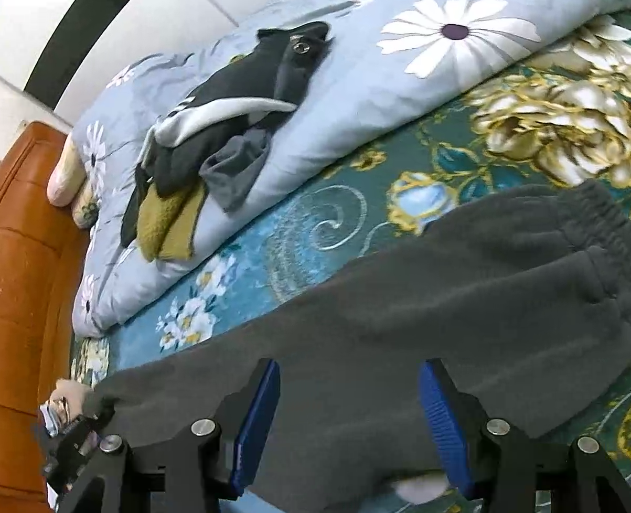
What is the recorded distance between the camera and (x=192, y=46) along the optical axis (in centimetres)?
132.1

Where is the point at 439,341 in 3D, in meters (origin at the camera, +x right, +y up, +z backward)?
(0.084, -0.058, -0.202)

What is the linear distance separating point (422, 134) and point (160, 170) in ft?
1.330

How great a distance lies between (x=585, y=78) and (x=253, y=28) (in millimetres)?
1065

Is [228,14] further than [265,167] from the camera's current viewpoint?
Yes

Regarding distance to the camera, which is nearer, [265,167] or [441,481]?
[441,481]

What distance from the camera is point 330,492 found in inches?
7.58

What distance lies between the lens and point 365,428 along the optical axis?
0.687 ft

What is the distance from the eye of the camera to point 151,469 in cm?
6.2

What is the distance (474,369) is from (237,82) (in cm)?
46.4

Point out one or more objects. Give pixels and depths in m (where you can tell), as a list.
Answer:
- grey sweatpants [454,300]: 0.197 m
- bed [611,143]

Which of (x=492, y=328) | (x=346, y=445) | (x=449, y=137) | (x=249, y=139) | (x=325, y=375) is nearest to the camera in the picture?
(x=492, y=328)

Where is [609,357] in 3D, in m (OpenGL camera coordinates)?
(0.153, -0.051, -0.109)

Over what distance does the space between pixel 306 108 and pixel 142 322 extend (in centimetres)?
51.0

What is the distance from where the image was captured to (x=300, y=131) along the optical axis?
1.315 ft

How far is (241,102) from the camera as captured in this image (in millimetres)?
409

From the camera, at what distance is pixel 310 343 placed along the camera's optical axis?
278 millimetres

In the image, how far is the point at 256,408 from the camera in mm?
88
